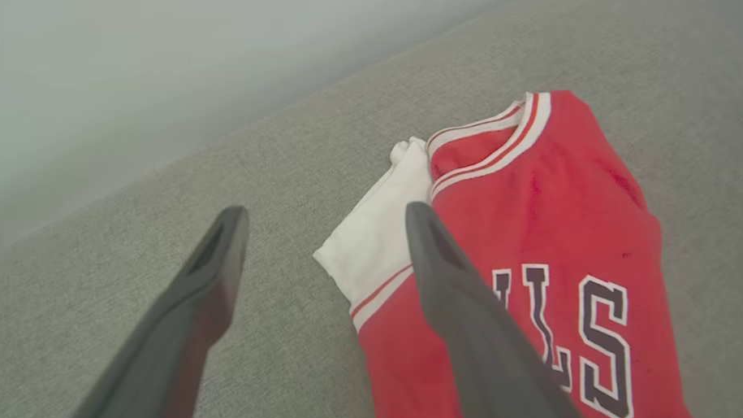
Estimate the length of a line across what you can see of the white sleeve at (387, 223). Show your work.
True size ≈ 10.3 cm
Edge pixels: (339, 288), (428, 170)
Apparent size = √((428 − 339)² + (288 − 170)²) = 148 px
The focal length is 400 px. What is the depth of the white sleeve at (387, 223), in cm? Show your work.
Depth = focal length × true size ÷ apparent size = 400 × 10.3 ÷ 148 = 27.8 cm
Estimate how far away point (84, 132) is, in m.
0.40
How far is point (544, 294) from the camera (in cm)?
20.6
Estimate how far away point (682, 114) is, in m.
0.32
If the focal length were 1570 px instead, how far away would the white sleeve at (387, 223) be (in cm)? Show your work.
Depth = focal length × true size ÷ apparent size = 1570 × 10.3 ÷ 148 = 109.3 cm
